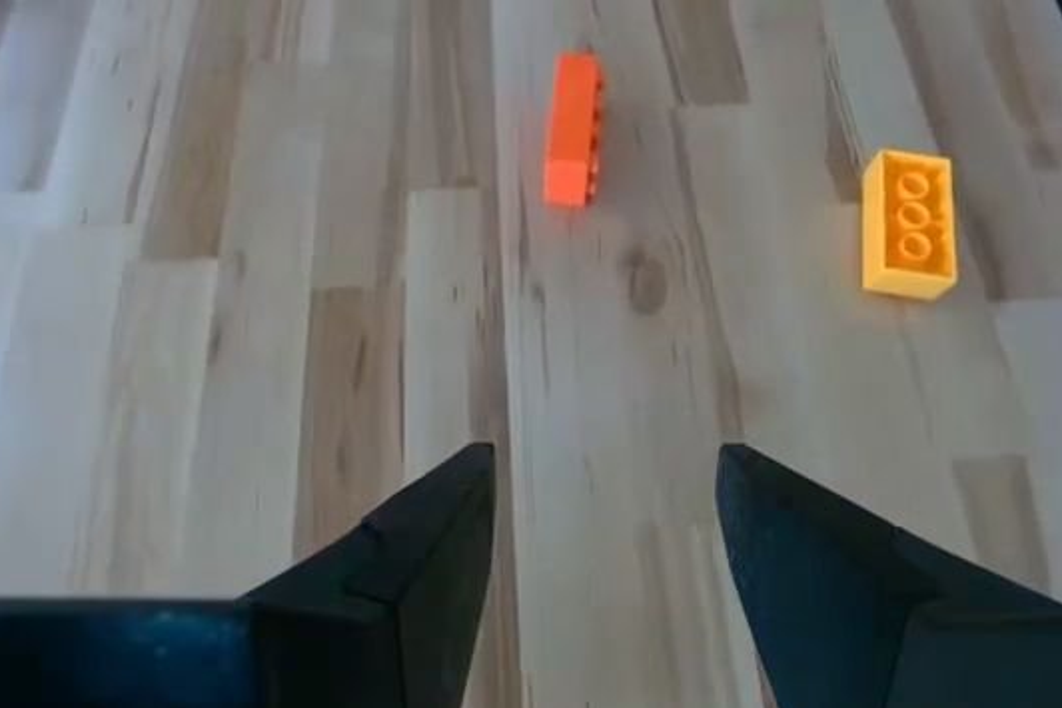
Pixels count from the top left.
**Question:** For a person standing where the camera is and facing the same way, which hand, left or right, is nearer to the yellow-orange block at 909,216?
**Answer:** Right.

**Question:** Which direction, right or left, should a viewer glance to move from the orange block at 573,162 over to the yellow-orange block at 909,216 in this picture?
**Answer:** Right.

